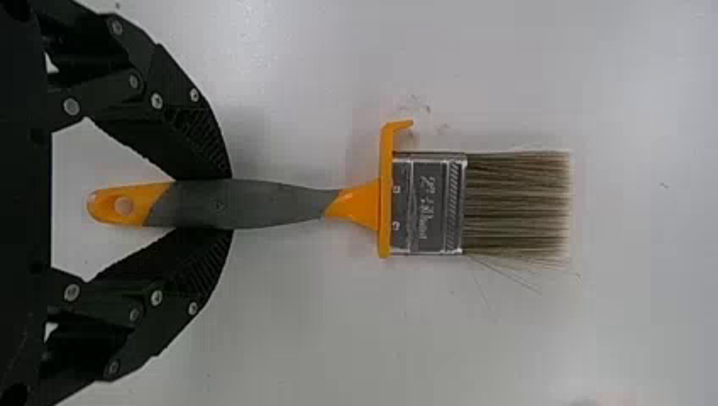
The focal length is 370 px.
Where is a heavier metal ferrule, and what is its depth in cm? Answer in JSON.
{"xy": [429, 203], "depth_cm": 17.0}
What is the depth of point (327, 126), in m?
0.183
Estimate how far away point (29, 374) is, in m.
0.082
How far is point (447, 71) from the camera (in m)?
0.181
